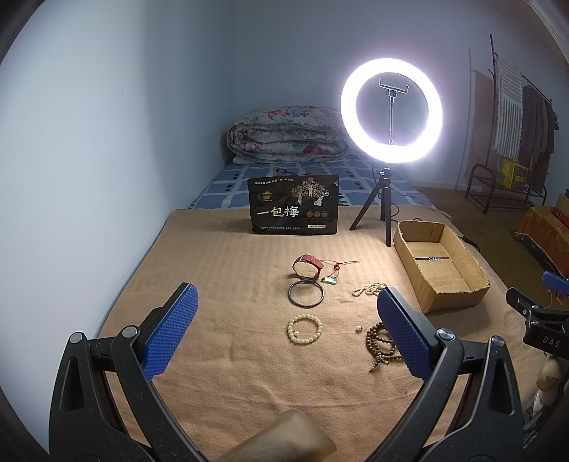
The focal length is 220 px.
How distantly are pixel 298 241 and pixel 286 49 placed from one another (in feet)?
4.854

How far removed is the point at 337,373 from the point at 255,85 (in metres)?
1.698

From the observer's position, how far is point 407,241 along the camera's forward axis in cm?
53.7

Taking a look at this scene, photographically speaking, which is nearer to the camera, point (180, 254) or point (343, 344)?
point (343, 344)

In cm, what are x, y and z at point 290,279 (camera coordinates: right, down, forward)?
(1.0, 11.7, 45.3)

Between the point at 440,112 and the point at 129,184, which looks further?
the point at 129,184

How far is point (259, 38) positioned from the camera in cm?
117.5

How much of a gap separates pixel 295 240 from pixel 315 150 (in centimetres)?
81.7

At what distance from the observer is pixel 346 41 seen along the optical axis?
46.55 inches

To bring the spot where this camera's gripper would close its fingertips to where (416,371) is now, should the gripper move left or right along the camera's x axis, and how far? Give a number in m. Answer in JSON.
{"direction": "right", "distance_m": 0.051}

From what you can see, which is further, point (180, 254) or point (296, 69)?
point (296, 69)

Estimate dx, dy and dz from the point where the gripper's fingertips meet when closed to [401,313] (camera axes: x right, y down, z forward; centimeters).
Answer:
(5.1, 0.4, -5.1)

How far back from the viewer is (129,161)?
444 millimetres

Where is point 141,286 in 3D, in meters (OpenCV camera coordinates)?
(-0.333, 0.144, 0.415)

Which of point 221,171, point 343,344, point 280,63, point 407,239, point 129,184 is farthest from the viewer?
point 280,63

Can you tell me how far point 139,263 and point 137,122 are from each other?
1.266ft

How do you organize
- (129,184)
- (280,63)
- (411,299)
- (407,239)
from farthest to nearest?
(280,63) → (407,239) → (129,184) → (411,299)

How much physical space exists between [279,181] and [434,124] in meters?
0.430

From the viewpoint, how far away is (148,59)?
0.411 metres

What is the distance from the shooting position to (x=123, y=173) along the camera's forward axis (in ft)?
1.389

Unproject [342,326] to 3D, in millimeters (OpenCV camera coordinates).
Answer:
(100, 178, 345)

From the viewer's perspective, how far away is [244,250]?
54.0cm

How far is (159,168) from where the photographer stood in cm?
58.7

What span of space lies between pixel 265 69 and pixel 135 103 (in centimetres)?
123.1

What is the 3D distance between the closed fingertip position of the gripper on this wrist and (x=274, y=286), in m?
0.320

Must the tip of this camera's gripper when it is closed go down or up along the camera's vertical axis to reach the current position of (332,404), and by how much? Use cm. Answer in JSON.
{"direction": "down", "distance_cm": 22.0}

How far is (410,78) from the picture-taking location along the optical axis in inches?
14.05
